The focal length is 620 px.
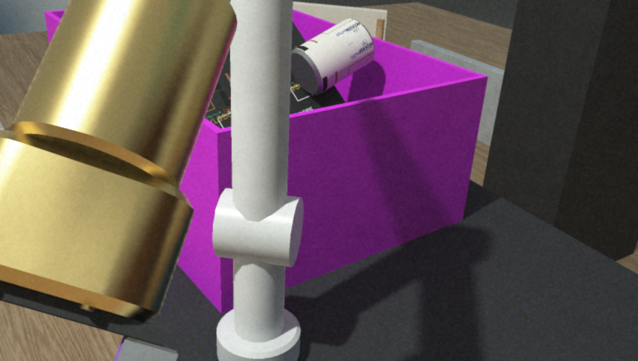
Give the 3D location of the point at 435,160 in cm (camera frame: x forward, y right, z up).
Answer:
(82.5, 15.5, 2.6)

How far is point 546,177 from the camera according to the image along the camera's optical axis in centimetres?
200.6

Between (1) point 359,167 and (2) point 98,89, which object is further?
(1) point 359,167

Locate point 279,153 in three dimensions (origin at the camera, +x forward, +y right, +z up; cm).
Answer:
(52.6, -3.3, 2.3)

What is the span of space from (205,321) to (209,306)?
1.04 inches

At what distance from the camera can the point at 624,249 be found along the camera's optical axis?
2379mm

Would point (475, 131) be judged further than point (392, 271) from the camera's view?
Yes

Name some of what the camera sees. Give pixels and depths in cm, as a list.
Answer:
- can (332, 56): 87.9 cm

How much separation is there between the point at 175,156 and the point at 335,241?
55.6 cm

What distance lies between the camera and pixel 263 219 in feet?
1.798

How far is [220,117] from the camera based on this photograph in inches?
34.86

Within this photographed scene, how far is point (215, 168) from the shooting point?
623 mm

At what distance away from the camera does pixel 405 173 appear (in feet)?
2.615

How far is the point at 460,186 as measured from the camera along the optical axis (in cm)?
88.1

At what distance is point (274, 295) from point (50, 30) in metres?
0.684

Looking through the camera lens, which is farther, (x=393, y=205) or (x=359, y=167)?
(x=393, y=205)

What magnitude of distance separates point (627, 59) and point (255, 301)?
1.684 metres

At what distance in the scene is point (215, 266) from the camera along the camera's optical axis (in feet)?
2.240
